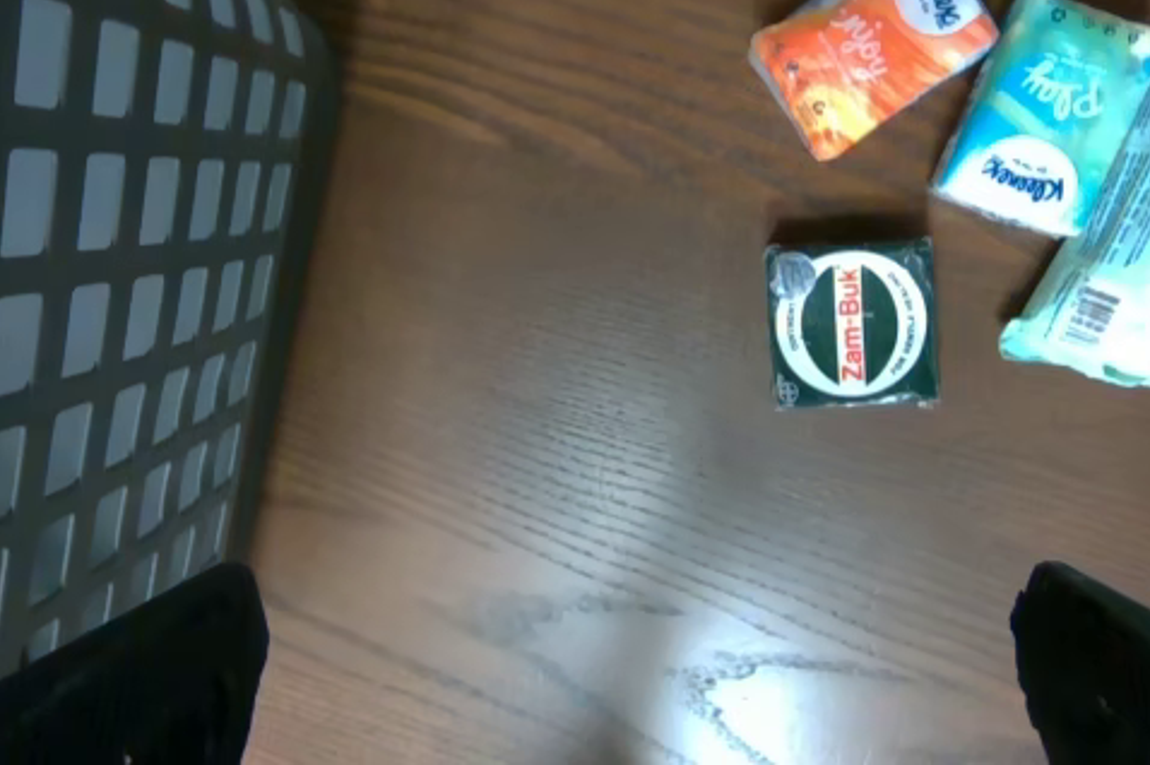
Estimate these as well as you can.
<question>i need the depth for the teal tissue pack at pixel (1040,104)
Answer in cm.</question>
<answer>26.7 centimetres.</answer>
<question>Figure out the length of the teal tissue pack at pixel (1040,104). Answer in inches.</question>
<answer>3.0 inches.</answer>
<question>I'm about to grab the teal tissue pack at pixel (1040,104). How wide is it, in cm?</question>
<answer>5.1 centimetres.</answer>
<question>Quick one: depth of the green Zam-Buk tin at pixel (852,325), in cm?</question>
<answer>29.5 centimetres.</answer>
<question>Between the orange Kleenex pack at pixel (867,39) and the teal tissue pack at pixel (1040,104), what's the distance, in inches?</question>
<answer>2.5 inches.</answer>
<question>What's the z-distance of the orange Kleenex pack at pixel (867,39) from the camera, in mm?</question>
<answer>269 millimetres.</answer>
